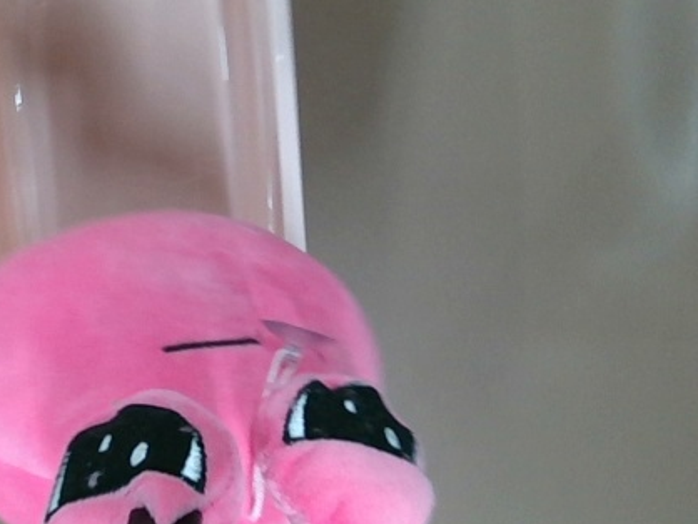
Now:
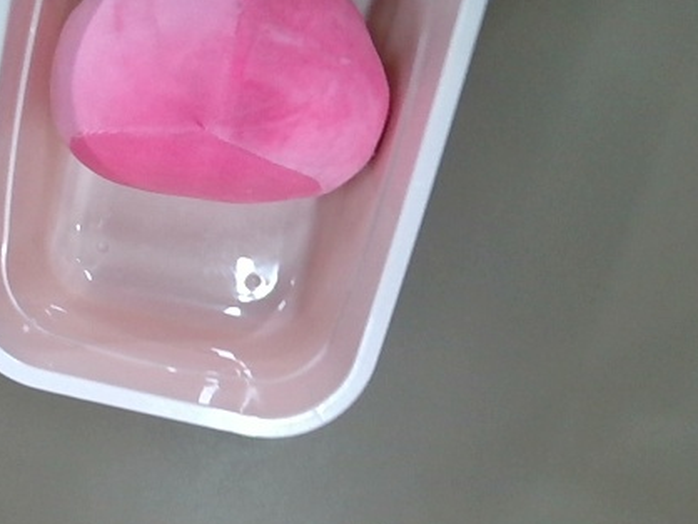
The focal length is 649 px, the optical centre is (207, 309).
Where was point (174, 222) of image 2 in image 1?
[117, 213]
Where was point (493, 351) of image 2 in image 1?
[436, 237]
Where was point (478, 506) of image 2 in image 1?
[477, 383]
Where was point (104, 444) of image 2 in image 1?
hidden
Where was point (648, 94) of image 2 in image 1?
out of view
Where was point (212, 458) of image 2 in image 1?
hidden
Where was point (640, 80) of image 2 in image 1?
out of view
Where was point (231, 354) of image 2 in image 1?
hidden
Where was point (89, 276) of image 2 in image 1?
hidden
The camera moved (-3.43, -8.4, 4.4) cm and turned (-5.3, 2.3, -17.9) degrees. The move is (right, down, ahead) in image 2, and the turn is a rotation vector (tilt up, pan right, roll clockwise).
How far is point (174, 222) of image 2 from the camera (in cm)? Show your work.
Same point in image 1: (117, 213)
Lens distortion: small
Without the rotation = (117, 213) rotated by (5.3, -2.3, 17.9) degrees = (133, 123)
Parallax in y = 123 - 222 = -99 px
Pixels from centre = 123 - 309 = -186 px
Depth = (focal length · move down - pixels from centre · move ahead) / parallax = (649 · (-8.4) - (-186) · 4.4) / (-99) = (-5451.6 - (-818.4)) / (-99) = -4633.2 / (-99) = 46.8 cm
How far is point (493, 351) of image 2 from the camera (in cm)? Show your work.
Same point in image 1: (436, 237)
Lens distortion: small
Without the rotation = (436, 237) rotated by (5.3, -2.3, 17.9) degrees = (430, 248)
Parallax in y = 248 - 351 = -103 px
Pixels from centre = 248 - 309 = -61 px
Depth = (focal length · move down - pixels from centre · move ahead) / parallax = (649 · (-8.4) - (-61) · 4.4) / (-103) = (-5451.6 - (-268.4)) / (-103) = -5183.2 / (-103) = 50.3 cm
